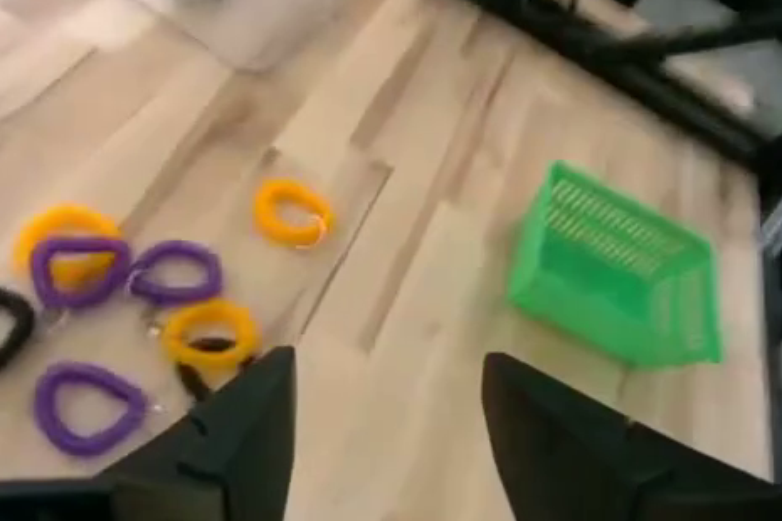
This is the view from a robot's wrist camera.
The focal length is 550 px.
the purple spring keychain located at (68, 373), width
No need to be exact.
5 centimetres or so.
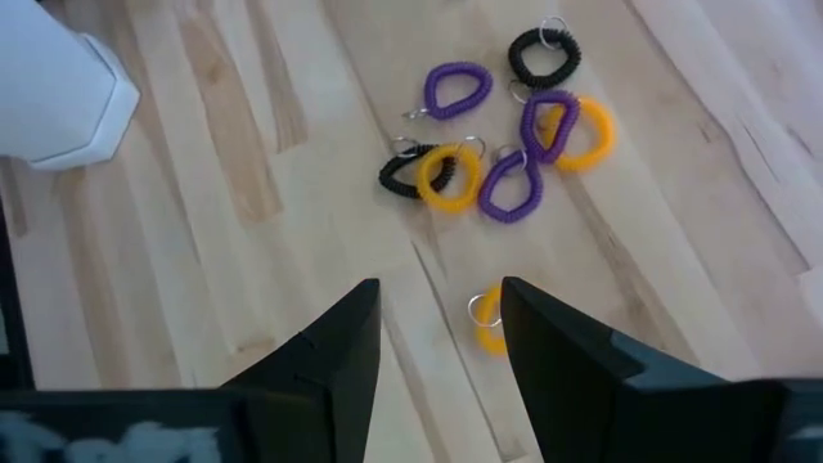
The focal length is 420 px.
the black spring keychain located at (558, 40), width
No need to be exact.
5 centimetres or so.
